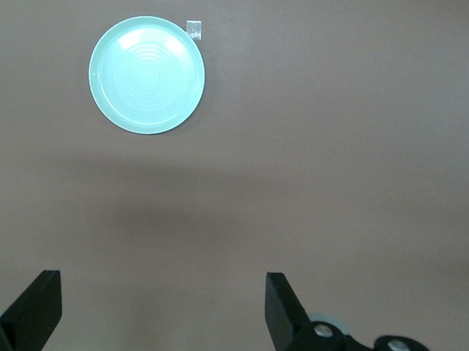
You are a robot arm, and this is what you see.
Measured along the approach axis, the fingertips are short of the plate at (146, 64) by 16 inches.
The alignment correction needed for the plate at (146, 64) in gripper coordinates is 2 inches left and 6 inches up.
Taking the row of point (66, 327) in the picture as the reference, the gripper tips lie above it.
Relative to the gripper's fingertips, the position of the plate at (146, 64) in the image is higher.
